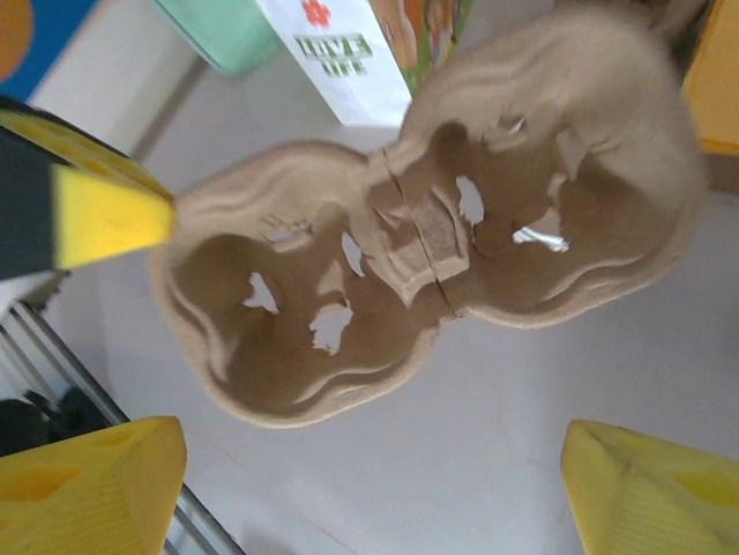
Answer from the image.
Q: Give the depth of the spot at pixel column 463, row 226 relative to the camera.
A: 17.4 cm
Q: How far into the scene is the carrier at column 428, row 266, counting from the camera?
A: 17.2 cm
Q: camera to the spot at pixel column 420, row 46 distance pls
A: 42.3 cm
